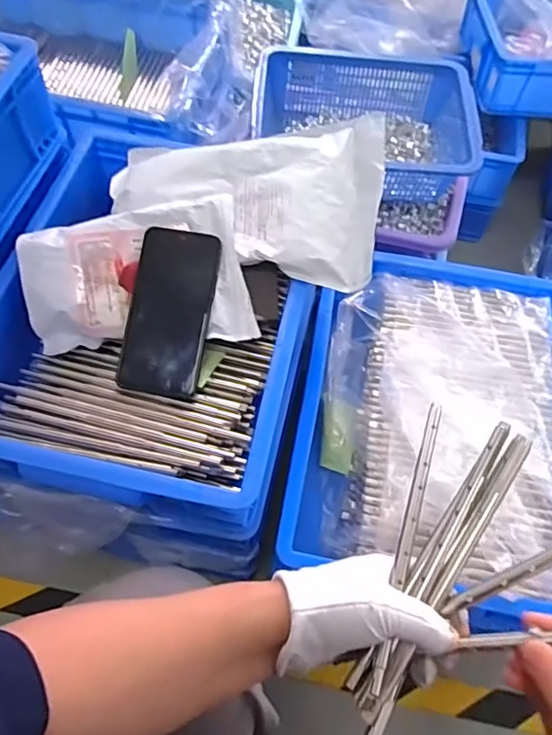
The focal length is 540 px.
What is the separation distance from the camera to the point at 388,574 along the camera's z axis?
352mm

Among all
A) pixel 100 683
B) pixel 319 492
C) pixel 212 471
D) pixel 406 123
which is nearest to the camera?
pixel 100 683

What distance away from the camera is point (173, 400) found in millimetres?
516

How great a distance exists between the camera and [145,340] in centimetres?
50.7

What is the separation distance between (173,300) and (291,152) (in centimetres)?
20.5

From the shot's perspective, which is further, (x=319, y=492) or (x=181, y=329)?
(x=319, y=492)

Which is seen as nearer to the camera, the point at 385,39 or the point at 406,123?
the point at 406,123

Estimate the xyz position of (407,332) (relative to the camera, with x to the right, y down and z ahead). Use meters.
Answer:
(0.158, -0.043, 0.646)

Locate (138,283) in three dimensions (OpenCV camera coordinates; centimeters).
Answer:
(-13.5, -8.2, 52.6)

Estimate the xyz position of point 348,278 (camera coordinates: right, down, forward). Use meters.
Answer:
(0.073, -0.090, 0.541)

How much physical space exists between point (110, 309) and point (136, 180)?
14.7cm

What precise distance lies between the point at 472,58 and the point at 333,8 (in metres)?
0.299

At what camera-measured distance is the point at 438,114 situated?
849mm

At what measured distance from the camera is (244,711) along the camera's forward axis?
400 mm

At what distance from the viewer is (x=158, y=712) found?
0.318 meters

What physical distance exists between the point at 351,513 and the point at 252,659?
0.984ft

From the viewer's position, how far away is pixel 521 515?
1.742ft

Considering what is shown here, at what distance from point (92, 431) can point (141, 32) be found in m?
0.714

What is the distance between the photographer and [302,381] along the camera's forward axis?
612 mm

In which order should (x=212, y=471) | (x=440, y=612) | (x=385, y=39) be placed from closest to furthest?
1. (x=440, y=612)
2. (x=212, y=471)
3. (x=385, y=39)

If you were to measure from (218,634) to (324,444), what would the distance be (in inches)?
13.93

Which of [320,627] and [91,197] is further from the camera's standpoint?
[91,197]

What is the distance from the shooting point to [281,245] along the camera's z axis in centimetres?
53.3
